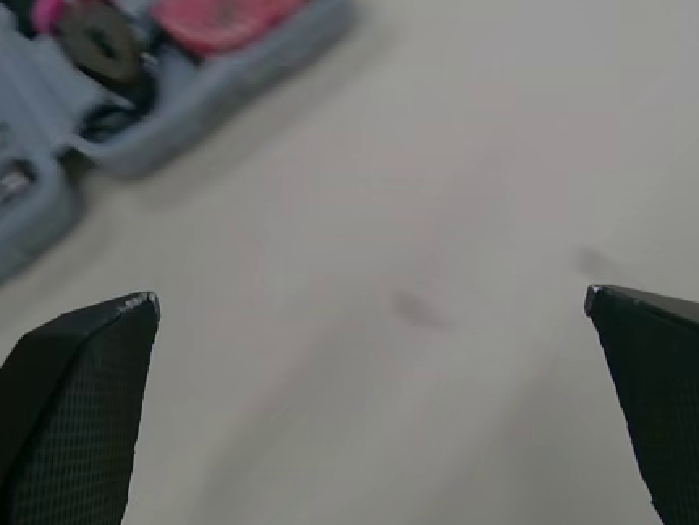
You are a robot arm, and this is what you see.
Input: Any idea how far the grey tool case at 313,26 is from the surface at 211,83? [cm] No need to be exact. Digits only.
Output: 4
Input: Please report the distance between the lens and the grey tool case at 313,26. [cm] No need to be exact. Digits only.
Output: 23
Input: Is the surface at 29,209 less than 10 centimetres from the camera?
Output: No.
